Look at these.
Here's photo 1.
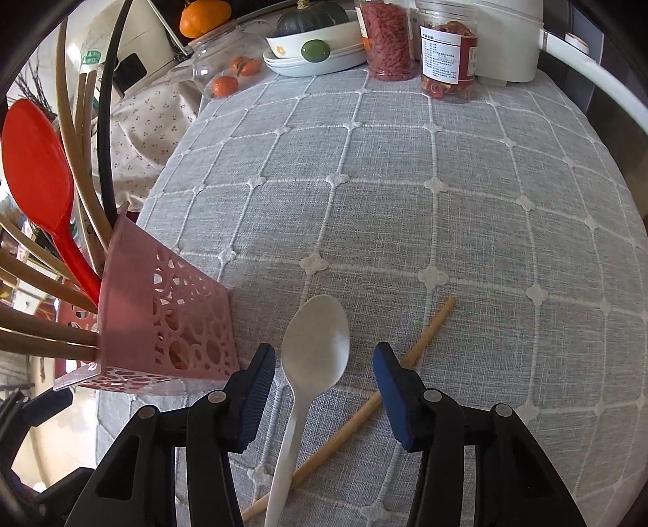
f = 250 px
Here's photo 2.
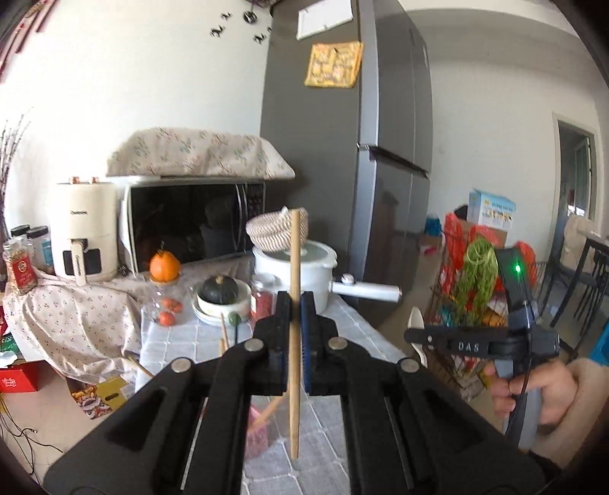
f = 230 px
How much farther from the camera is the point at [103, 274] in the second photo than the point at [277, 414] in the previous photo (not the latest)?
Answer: 0.378 m.
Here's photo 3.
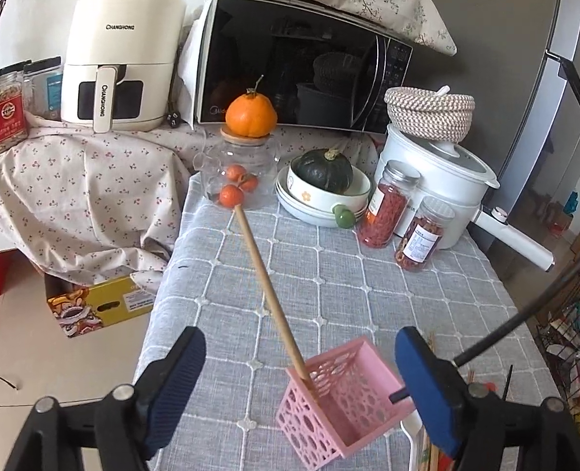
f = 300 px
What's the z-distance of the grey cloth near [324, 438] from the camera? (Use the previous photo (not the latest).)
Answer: Approximately 0.281 m.
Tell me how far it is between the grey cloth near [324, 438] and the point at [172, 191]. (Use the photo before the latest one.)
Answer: Approximately 0.660 m.
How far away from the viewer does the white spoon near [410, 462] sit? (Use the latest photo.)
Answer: Approximately 0.212 m.
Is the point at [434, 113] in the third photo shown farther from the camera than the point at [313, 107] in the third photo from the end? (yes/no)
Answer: Yes.
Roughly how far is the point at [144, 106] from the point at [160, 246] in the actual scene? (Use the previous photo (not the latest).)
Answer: Approximately 0.590 m.
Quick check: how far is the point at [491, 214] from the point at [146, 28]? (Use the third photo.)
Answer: Approximately 0.730 m.
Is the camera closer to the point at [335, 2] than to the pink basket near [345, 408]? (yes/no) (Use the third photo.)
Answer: No.
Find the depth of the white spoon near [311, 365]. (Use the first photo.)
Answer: Approximately 0.121 m.
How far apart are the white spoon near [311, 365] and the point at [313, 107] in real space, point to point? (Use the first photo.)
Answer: Approximately 0.249 m.
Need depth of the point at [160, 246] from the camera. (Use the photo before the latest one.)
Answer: Approximately 0.579 m.
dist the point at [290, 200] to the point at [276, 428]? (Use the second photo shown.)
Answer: Approximately 0.814 m.
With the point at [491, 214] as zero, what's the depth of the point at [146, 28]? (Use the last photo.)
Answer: Approximately -0.100 m.
